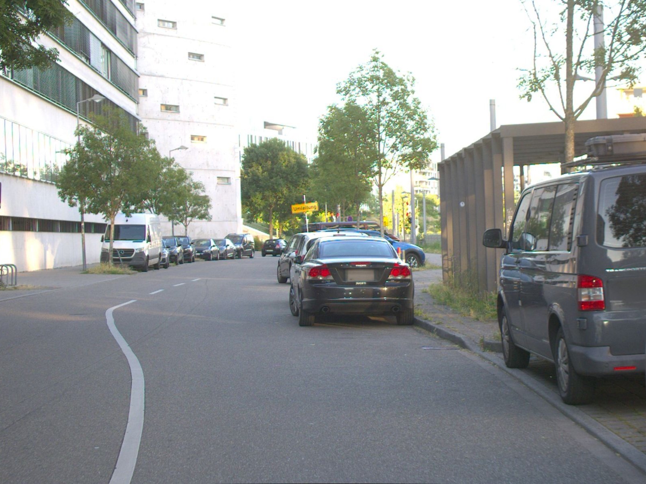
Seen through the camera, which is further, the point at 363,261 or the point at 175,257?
the point at 175,257

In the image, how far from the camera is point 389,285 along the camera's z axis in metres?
20.8

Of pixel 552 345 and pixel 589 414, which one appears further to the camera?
pixel 552 345

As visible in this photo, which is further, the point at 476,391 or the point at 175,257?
the point at 175,257

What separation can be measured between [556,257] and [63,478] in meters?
5.07

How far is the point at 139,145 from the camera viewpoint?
55.5 meters

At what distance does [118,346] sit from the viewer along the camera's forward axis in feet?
59.3

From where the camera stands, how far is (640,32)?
17.4 meters

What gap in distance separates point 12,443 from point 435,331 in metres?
11.1

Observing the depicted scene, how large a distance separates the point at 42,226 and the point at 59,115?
5452 mm

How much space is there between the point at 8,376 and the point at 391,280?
310 inches

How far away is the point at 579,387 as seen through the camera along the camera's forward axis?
11.2m

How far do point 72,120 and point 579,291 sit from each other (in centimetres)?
5915

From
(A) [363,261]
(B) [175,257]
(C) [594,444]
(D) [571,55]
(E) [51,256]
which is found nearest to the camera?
(C) [594,444]

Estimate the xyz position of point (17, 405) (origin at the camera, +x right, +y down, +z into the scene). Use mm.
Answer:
(-2622, 1398, 11864)

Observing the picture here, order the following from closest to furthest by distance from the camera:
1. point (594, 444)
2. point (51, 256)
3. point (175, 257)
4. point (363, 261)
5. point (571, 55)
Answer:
point (594, 444), point (571, 55), point (363, 261), point (51, 256), point (175, 257)

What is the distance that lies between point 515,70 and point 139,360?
5799 mm

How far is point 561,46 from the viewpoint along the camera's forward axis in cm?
1641

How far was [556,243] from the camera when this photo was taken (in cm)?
1183

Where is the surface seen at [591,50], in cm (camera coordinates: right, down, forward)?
(326, -231, 1678)

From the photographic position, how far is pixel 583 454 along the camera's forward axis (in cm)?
918

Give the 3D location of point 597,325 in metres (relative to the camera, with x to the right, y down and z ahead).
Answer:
(2.11, 0.64, 10.65)

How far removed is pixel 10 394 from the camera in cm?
1286
